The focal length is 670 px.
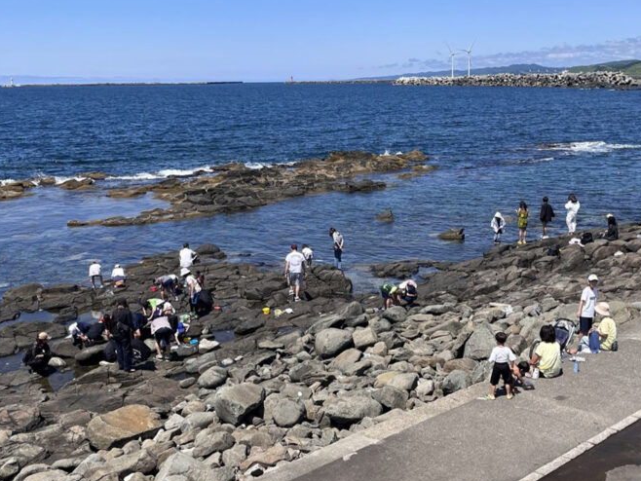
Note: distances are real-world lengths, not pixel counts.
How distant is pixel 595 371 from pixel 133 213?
103 ft

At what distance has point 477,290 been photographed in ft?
75.2

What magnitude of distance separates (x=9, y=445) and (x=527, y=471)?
9.85 m

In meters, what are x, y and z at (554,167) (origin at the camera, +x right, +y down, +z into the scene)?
(17.86, -5.53, 51.19)

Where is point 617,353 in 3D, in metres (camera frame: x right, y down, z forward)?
(5.89, 2.25, 13.36)

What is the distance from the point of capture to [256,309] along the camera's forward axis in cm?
2281

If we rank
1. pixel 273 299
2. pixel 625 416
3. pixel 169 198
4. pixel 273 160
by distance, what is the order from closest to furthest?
pixel 625 416 → pixel 273 299 → pixel 169 198 → pixel 273 160

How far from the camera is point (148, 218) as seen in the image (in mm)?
37520

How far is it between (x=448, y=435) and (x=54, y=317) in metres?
16.9

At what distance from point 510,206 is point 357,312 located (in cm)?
2150

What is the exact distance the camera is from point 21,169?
186 ft

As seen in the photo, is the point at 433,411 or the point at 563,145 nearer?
the point at 433,411

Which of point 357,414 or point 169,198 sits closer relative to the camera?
point 357,414

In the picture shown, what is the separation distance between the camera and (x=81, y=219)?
126ft

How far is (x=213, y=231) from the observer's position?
35201mm

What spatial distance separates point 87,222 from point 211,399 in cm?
2606

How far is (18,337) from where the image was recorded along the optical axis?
21113mm

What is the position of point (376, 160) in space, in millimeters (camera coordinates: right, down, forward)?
(4675, -6708, 56096)

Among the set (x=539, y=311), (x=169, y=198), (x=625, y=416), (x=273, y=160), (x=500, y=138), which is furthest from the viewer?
(x=500, y=138)

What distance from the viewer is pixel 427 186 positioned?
4627 cm

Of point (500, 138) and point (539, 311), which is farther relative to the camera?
point (500, 138)

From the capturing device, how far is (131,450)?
12.3m

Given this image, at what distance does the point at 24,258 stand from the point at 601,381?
26.3 metres
